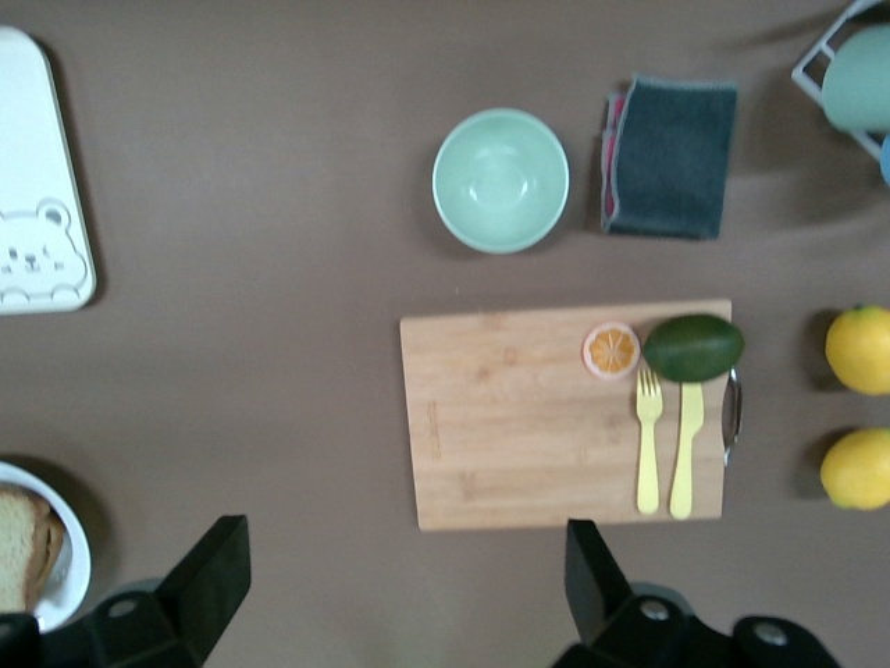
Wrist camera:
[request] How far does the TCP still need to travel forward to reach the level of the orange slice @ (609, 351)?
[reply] 14.9 inches
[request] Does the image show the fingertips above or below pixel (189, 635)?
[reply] above
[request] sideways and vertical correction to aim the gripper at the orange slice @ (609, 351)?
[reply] 7.0 inches to the right, then 0.0 inches up
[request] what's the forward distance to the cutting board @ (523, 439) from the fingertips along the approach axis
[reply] 15.7 inches
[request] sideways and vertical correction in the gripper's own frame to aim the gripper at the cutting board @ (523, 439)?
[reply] 3.7 inches to the right, then 3.8 inches down
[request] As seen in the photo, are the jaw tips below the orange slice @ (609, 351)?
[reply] yes
